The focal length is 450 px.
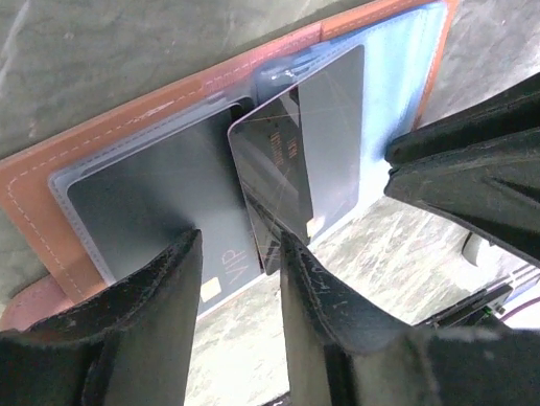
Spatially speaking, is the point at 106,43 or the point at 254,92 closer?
the point at 106,43

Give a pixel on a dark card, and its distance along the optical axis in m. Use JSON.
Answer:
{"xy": [286, 157], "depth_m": 0.155}

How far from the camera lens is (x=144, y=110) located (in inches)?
4.67

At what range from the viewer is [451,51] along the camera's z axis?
0.20 metres

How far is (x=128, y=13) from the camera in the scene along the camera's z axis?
0.10 meters

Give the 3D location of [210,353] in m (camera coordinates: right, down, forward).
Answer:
(-0.029, 0.072, 0.220)

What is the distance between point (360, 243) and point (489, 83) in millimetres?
108

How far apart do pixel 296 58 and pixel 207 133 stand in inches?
1.47

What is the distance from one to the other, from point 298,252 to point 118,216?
5.2cm

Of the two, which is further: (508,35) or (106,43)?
(508,35)

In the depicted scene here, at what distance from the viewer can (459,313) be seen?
1.651 feet

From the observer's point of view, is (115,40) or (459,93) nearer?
(115,40)

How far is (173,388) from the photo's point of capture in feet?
0.34

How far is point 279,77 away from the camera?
0.14m

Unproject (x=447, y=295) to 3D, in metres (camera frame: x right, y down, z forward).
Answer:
(0.171, 0.089, 0.442)

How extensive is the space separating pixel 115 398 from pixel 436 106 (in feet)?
0.65

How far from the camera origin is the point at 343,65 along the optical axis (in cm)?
14.9

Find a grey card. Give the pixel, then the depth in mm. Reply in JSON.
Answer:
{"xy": [151, 196], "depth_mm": 132}

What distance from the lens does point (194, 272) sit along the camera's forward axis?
13.1cm
